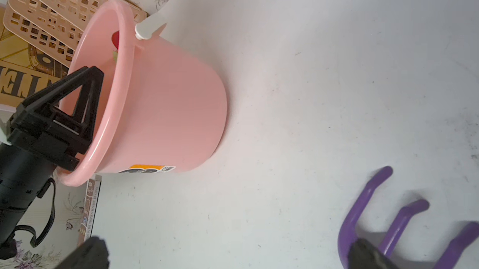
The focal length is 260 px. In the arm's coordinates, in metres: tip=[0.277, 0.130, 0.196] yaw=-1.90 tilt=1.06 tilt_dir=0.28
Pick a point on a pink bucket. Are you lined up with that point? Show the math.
Pink bucket: at (161, 119)
Where the gripper would land if lowered vertically: (382, 223)
Error right in the picture ≈ -0.178 m
Error up in the picture ≈ 0.099 m
Picture right, in the arm's axes = (cos(yaw), sin(yaw)) = (cos(-1.90), sin(-1.90)) = (-0.323, -0.946)
Picture up, in the arm's axes = (-sin(yaw), cos(yaw)) = (0.946, -0.323)
Move = error right × picture right + error up × picture up = -0.178 × (-0.323, -0.946) + 0.099 × (0.946, -0.323) = (0.151, 0.136) m
New position = tip + move = (0.277, 0.130) + (0.151, 0.136) = (0.428, 0.266) m
Length of the move = √(0.151² + 0.136²) = 0.203 m
Lined up (within 0.02 m)? 0.203 ≥ 0.02, so no
